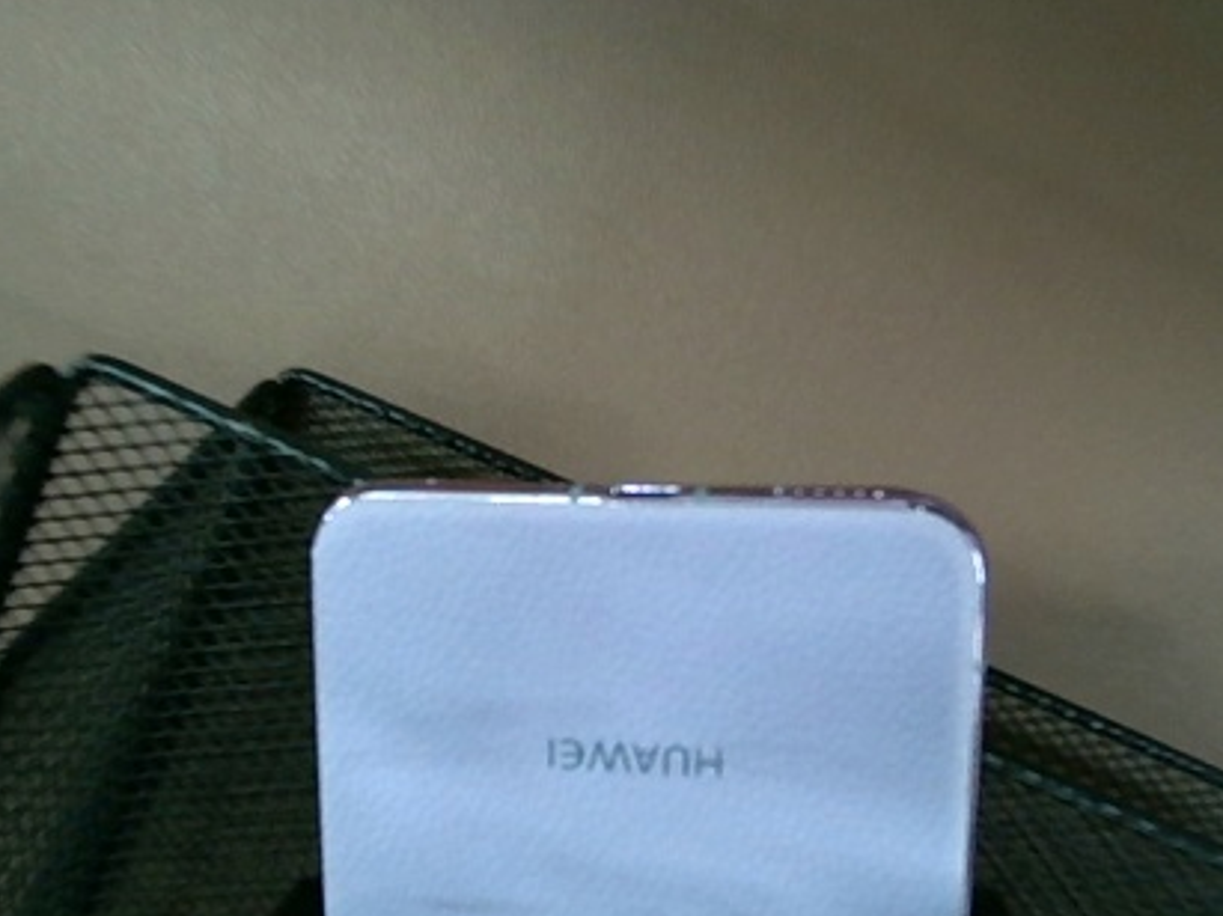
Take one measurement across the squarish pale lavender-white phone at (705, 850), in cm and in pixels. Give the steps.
True size ≈ 7.0 cm
Endpoints: (324, 840), (972, 858)
Size in the image = √((972 − 324)² + (858 − 840)²) = 648 px
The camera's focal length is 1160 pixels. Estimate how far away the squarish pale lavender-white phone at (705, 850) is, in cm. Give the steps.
Distance = focal length × true size ÷ size in the image = 1160 × 7.0 ÷ 648 = 12.5 cm
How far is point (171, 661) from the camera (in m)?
0.218
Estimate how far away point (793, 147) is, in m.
0.216
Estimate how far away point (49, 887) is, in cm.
21.3
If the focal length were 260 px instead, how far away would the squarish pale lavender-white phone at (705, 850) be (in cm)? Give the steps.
Distance = focal length × true size ÷ size in the image = 260 × 7.0 ÷ 648 = 2.8 cm
